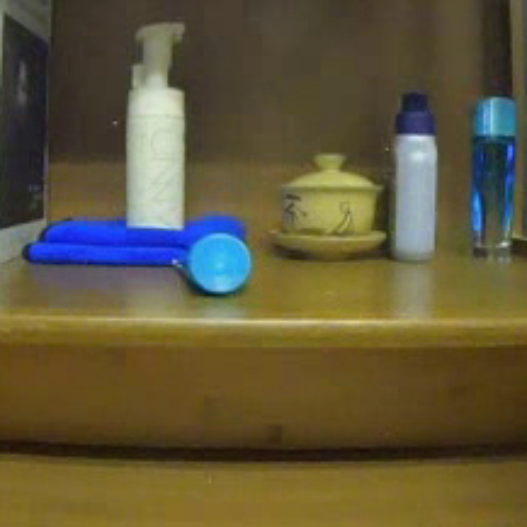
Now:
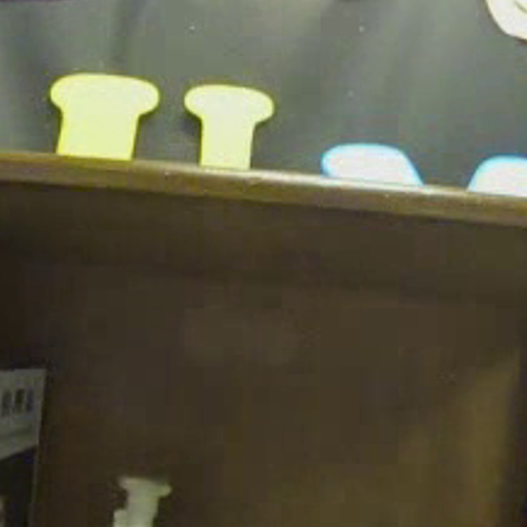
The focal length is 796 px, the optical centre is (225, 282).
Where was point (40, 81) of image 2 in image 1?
out of view
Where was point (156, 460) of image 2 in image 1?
[161, 52]
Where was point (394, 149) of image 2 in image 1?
out of view
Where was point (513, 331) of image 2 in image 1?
out of view
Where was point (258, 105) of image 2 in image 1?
out of view
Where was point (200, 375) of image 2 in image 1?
out of view
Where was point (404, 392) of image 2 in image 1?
out of view
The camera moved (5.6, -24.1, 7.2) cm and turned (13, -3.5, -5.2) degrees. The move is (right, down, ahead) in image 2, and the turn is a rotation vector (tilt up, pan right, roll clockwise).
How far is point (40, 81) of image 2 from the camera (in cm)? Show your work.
Match in image 1: out of view, so can't triangulate
Depth ≈ 120.4 cm
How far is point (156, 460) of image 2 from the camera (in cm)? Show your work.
Match in image 1: (161, 52)
Lens distortion: too large to triangulate
Depth ≈ 62.8 cm
